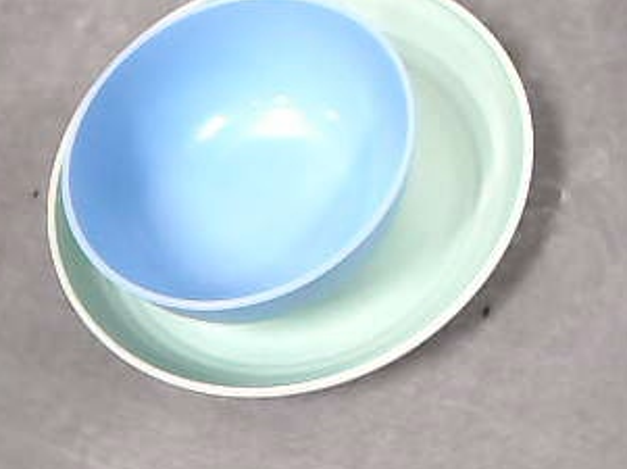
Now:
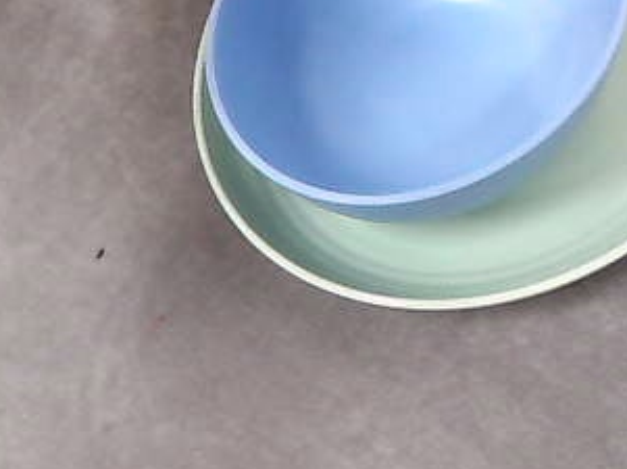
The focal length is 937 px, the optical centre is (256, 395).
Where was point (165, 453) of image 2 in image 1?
out of view
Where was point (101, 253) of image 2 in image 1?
out of view
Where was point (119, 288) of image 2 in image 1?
out of view
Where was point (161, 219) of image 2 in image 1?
out of view
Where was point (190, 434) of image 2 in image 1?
out of view
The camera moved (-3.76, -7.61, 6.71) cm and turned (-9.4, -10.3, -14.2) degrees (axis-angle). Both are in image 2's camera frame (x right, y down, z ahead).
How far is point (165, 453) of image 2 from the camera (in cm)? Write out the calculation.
Same point in image 1: out of view, so can't triangulate
Estimated depth ≈ 35.0 cm
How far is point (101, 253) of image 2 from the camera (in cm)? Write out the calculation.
Same point in image 1: out of view, so can't triangulate
Estimated depth ≈ 38.5 cm
